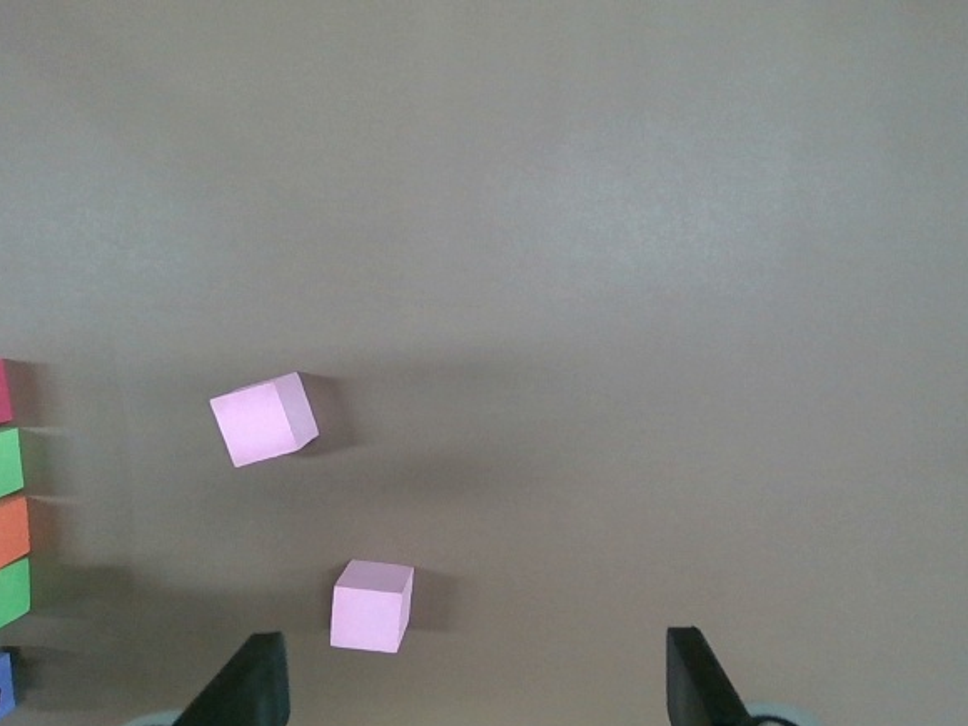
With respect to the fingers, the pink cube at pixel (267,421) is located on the left.
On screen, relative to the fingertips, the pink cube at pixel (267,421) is higher.
